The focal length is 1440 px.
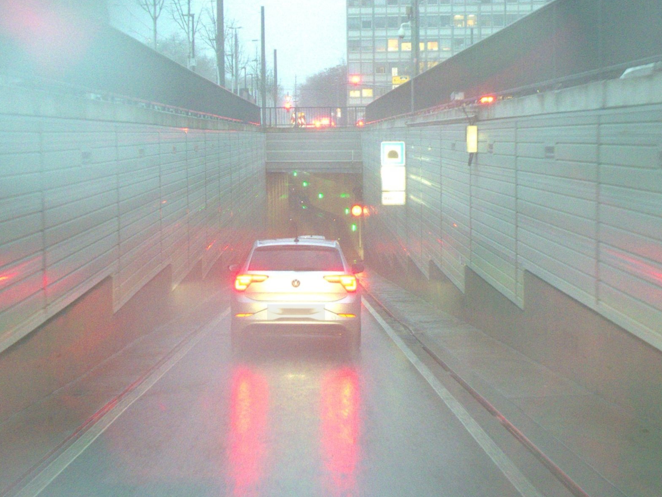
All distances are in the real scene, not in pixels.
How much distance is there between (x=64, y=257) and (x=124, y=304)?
160 inches

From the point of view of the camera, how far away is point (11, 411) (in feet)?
35.3

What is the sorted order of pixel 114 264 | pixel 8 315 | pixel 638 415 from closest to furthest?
pixel 8 315
pixel 638 415
pixel 114 264

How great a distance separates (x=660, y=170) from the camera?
1072 centimetres

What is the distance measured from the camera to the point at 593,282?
13471mm

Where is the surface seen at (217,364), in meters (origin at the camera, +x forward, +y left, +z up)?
(17.70, 1.40, -1.41)

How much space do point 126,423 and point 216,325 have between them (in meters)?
6.87

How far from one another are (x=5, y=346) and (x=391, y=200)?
27.2 metres

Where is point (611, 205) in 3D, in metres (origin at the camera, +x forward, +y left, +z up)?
(12.34, -2.39, 0.36)

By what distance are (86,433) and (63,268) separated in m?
2.94

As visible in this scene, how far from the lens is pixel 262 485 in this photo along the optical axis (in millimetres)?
17538

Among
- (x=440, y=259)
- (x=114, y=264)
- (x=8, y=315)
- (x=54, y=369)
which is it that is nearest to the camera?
(x=8, y=315)

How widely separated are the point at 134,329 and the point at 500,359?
20.3m

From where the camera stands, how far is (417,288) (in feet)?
122

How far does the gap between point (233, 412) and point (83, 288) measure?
13.1ft

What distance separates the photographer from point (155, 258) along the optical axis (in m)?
20.2

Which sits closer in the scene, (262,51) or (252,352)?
(252,352)

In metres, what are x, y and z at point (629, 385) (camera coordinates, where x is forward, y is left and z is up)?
(11.84, -2.44, -1.11)

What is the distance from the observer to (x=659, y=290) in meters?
10.9

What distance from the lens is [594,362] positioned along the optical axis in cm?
1337

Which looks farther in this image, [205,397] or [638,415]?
[205,397]

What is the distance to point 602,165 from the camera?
1292 cm

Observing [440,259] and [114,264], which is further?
[440,259]
